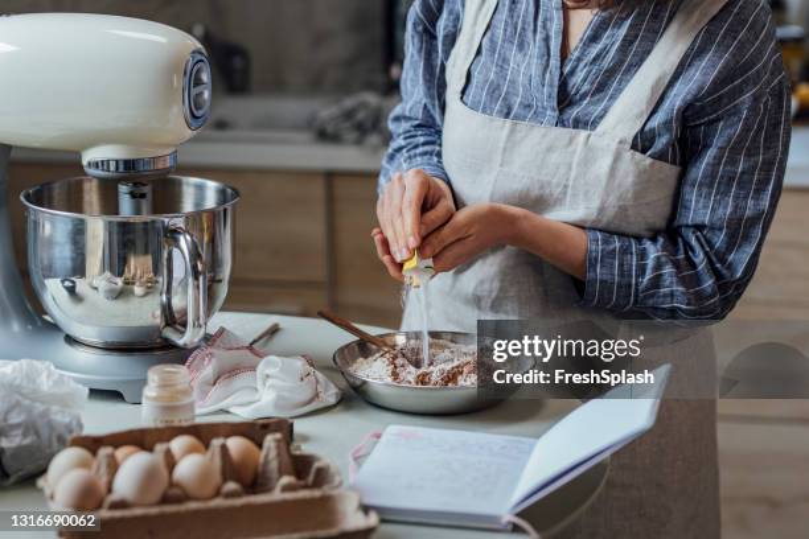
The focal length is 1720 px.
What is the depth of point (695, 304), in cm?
200.3
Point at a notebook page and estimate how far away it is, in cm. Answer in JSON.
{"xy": [443, 470], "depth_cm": 166.6}
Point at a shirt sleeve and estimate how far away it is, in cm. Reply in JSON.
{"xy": [706, 212], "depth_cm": 199.5}
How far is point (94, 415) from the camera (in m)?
1.832
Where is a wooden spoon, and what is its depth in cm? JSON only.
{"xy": [356, 330], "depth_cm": 195.5}
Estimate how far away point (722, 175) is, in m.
1.977
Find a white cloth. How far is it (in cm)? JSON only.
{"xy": [255, 381], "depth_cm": 186.7}
